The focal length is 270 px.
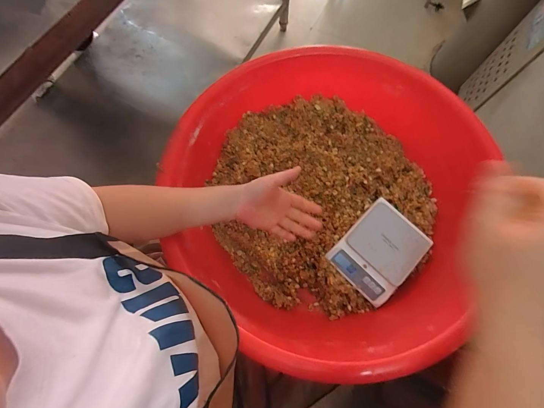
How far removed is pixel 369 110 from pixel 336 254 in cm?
36.4

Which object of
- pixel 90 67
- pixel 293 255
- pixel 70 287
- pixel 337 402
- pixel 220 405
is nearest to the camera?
pixel 70 287

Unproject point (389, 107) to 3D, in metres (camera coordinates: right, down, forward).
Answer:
(0.279, -0.230, 0.632)

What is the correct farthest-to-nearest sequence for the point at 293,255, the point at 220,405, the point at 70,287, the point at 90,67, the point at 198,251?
the point at 90,67 → the point at 293,255 → the point at 198,251 → the point at 220,405 → the point at 70,287

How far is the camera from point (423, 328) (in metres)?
0.430

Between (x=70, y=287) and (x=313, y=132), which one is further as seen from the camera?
(x=313, y=132)

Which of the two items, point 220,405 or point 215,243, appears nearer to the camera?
point 220,405

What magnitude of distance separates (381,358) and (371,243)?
0.223 meters

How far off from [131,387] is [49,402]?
46 mm

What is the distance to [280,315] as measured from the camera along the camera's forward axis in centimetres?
55.8

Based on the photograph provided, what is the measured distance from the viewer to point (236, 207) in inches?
17.61

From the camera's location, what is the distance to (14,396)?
14.2 centimetres

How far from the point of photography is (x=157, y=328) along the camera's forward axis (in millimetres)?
237

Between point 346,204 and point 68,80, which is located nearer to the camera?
point 346,204

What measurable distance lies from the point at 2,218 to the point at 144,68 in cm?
129.5

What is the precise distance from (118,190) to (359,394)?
939 mm

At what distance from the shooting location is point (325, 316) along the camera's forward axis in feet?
1.849

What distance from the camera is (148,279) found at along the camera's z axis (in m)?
0.299

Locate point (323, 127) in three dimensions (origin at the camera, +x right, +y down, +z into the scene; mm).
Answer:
(122, -180, 626)

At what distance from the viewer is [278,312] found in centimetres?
56.5

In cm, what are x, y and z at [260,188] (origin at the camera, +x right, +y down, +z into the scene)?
(-2.0, -2.5, 44.1)

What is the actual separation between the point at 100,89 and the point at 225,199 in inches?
51.31

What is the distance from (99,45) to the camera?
4.309ft
